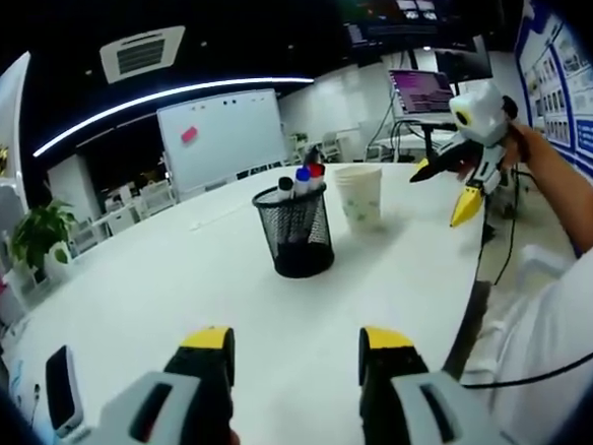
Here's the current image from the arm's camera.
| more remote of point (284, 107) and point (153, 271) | Point (284, 107). |
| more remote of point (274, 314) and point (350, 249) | Point (350, 249). |
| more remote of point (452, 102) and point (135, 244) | Point (135, 244). |
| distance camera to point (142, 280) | 32 centimeters. |
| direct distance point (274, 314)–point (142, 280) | 29 centimeters. |
